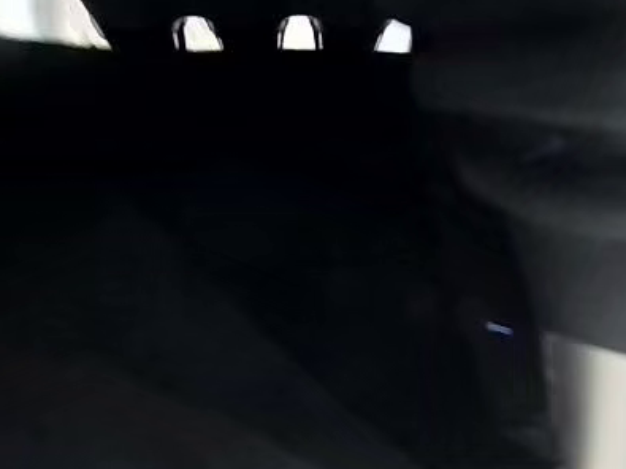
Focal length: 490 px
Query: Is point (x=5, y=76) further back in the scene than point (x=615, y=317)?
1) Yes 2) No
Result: 1) Yes
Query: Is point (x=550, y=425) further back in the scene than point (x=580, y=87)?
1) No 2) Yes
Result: 2) Yes
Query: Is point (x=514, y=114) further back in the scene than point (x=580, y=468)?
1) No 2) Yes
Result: 1) No
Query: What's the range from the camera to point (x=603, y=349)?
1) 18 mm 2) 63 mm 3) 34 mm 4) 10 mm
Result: 2) 63 mm
